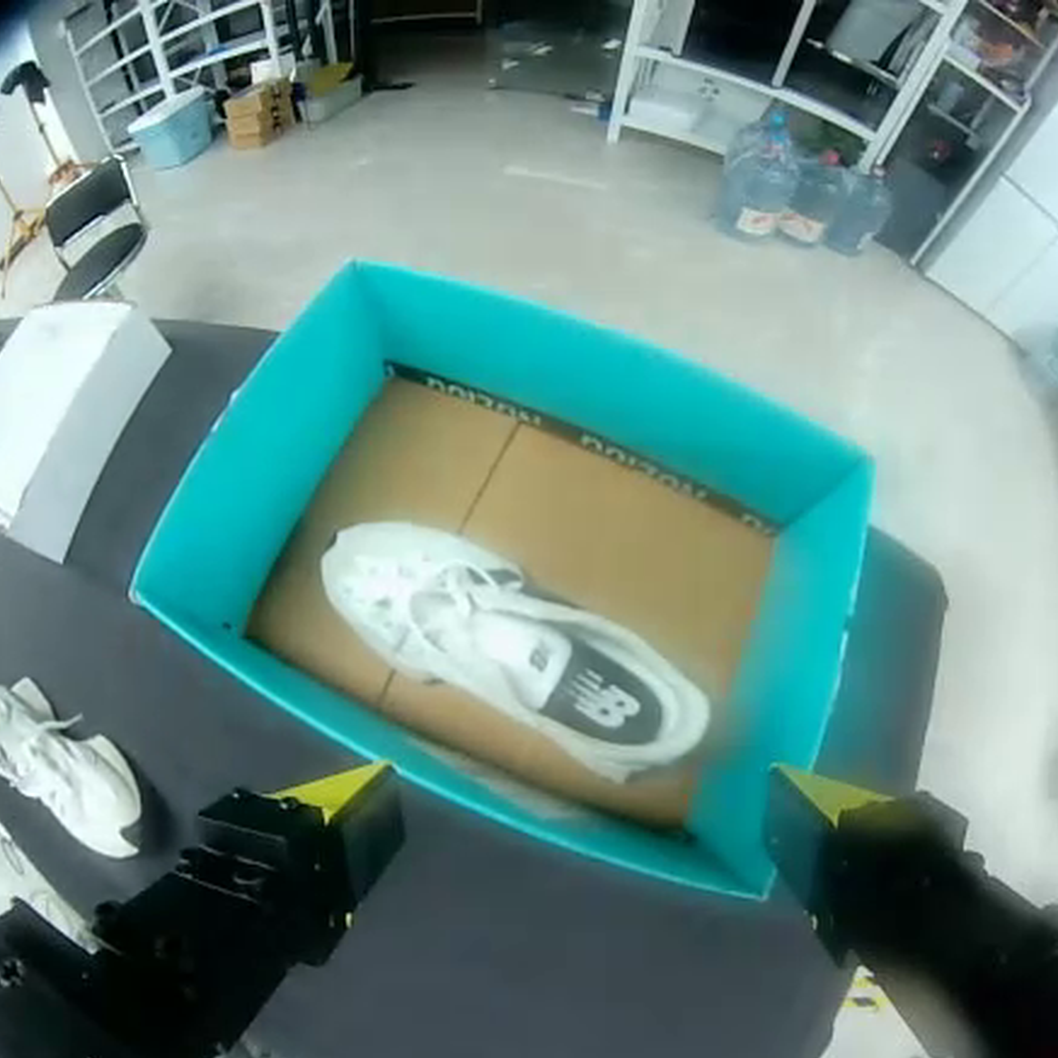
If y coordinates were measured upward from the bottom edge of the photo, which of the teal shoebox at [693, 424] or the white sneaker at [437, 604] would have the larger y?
The teal shoebox.

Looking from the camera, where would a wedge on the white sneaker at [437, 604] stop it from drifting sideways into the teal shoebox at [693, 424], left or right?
Right.

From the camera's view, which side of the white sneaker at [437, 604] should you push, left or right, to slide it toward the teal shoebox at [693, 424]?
Left.

